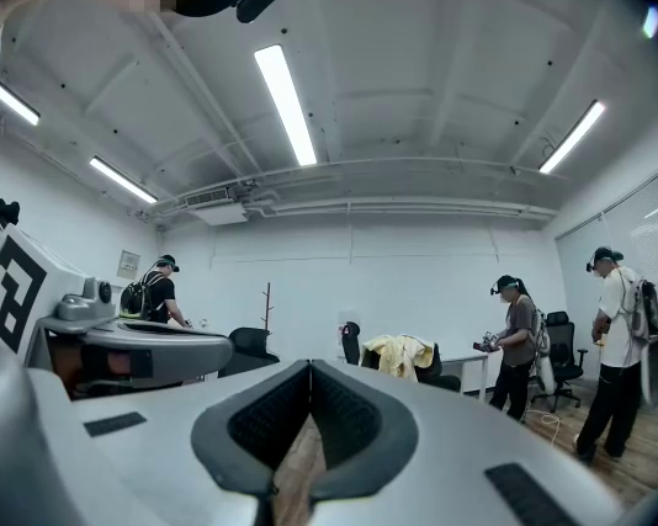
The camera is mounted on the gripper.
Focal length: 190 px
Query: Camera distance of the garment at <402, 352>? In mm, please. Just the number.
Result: 589
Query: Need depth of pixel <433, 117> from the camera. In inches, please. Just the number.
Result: 74.3
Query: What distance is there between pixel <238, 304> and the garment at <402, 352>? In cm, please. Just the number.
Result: 276.4
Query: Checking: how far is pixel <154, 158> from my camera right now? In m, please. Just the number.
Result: 2.007
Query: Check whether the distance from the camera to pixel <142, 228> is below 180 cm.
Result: no
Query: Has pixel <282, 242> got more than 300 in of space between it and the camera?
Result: no
